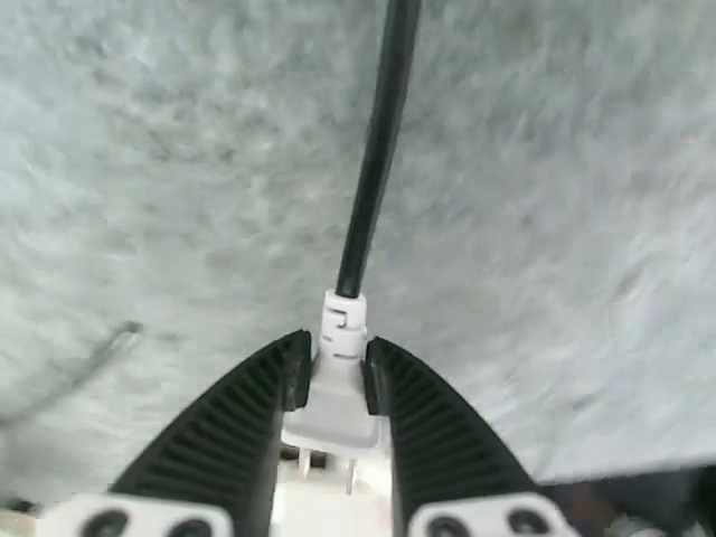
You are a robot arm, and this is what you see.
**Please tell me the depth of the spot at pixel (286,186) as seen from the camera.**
about 14.2 cm

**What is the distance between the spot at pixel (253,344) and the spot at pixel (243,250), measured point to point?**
about 4.9 cm

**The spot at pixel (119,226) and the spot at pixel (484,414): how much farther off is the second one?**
about 5.1 cm

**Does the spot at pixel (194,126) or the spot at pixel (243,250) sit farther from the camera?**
the spot at pixel (243,250)

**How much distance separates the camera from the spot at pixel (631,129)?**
about 11.9 cm

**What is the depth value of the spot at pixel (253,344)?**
about 19.4 cm

